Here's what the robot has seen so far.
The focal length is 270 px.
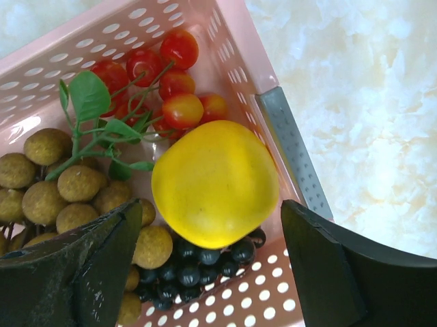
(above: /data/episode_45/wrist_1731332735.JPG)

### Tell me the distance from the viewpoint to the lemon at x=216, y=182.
About 145 millimetres.

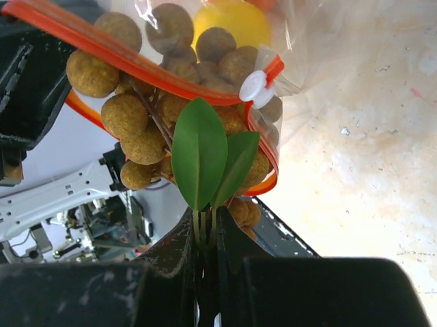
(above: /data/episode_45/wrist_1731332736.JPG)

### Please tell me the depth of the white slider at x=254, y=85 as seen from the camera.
About 134 millimetres.

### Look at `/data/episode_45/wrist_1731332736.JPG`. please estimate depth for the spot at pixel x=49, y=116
About 147 millimetres.

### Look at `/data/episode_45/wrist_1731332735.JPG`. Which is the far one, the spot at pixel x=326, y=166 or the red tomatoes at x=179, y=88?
The spot at pixel x=326, y=166.

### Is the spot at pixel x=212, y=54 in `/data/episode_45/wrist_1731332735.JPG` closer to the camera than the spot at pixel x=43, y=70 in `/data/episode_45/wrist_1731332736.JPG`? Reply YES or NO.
NO.

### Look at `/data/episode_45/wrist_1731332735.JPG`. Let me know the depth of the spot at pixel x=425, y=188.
About 239 millimetres.

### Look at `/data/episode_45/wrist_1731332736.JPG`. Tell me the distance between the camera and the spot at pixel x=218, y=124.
About 114 millimetres.

